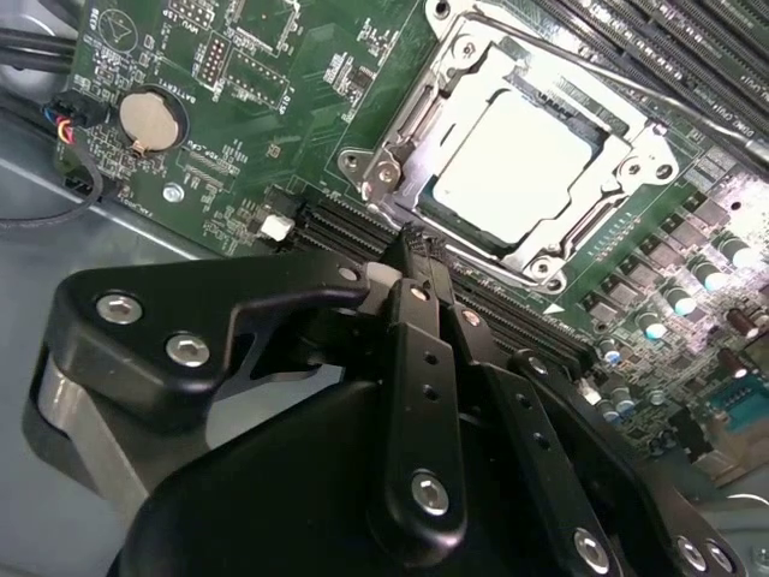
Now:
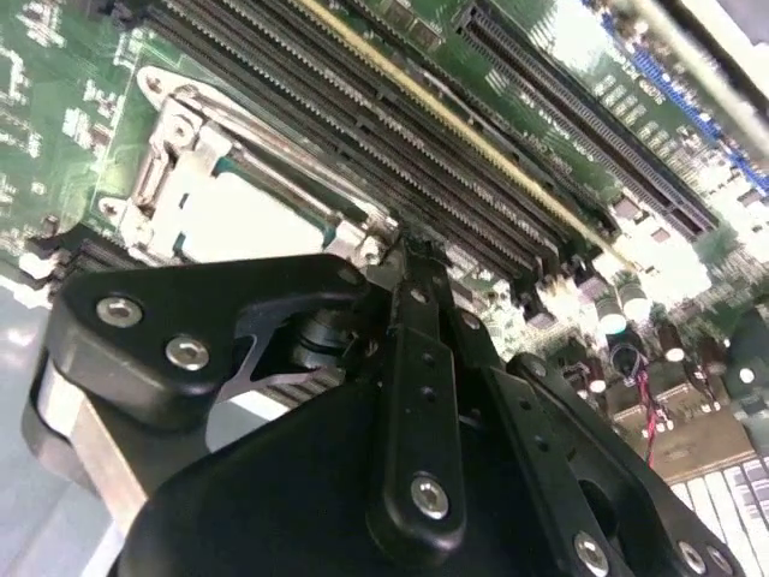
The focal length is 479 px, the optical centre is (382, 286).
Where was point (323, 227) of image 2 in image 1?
[593, 143]
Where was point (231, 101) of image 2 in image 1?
[516, 20]
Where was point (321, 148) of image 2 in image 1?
[603, 55]
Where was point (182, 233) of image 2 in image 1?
[434, 175]
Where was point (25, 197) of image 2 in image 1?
[255, 165]
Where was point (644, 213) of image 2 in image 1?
out of view
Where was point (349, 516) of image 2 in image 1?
on the gripper
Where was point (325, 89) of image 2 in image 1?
out of view
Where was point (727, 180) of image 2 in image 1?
out of view
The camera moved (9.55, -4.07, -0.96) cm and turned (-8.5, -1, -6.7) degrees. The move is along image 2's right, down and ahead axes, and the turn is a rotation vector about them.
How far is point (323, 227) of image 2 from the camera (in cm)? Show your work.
Match in image 1: (593, 143)
Lens distortion: small
Without the rotation = (593, 143) rotated by (8.5, 1, 6.7) degrees = (635, 88)
Disparity in x = 635 − 323 = 312 px
Pixels from centre = 635 − 382 = 253 px
Depth = (focal length × move right − pixels from centre × move ahead) ÷ disparity = (479 × 9.55 − 253 × (-0.96)) ÷ 312 = (4574.45 − (-242.88)) ÷ 312 = 4817.33 ÷ 312 = 15.4 cm
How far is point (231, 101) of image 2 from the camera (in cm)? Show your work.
Match in image 1: (516, 20)
Lens distortion: small
Without the rotation = (516, 20) rotated by (8.5, 1, 6.7) degrees = (577, -63)
Disparity in x = 577 − 231 = 346 px
Pixels from centre = 577 − 382 = 195 px
Depth = (focal length × move right − pixels from centre × move ahead) ÷ disparity = (479 × 9.55 − 195 × (-0.96)) ÷ 346 = (4574.45 − (-187.2)) ÷ 346 = 4761.65 ÷ 346 = 13.8 cm
